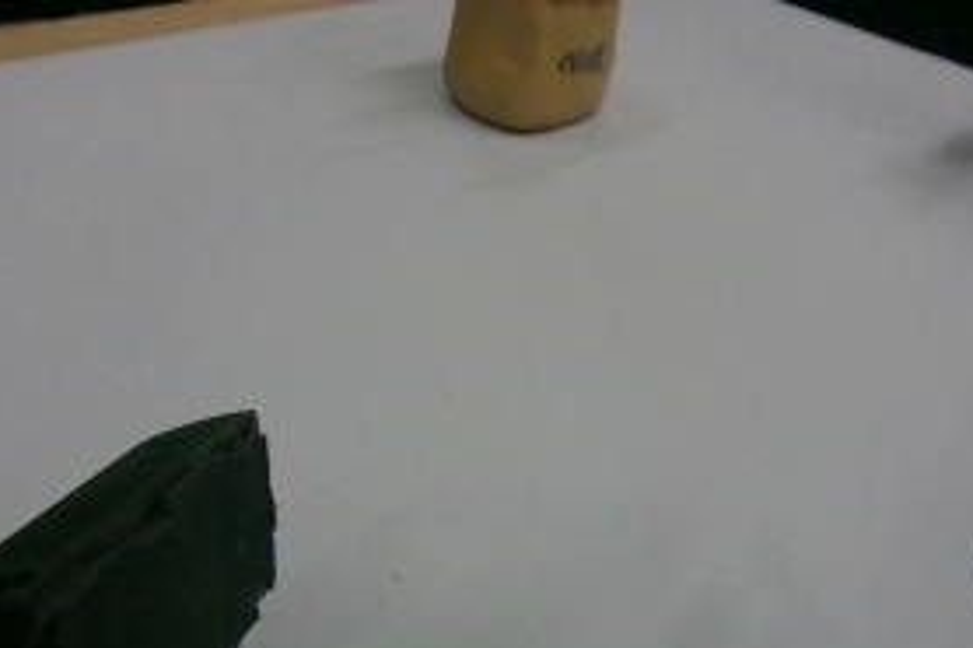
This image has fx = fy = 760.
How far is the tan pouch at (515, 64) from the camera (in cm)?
36.6
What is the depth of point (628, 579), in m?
0.187
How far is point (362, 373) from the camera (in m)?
0.226
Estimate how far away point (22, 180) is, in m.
0.273
